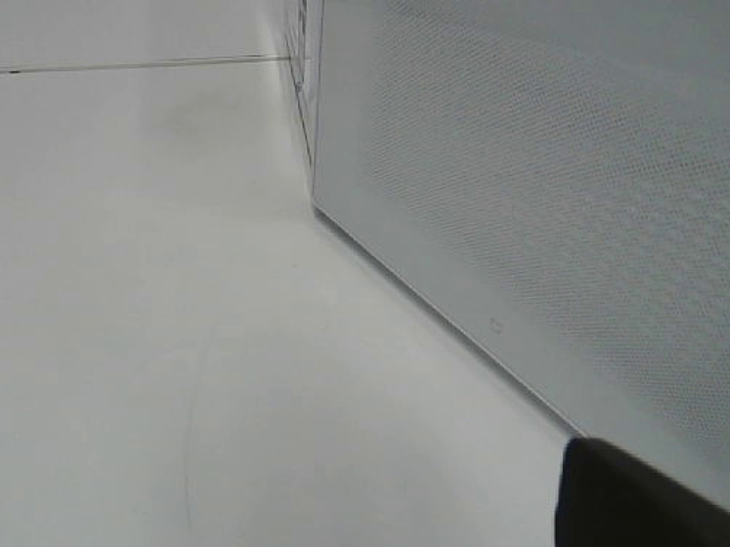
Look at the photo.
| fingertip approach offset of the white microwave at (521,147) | 10.3 in |
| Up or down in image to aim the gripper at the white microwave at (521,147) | up |
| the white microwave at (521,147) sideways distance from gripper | 5.2 in right |
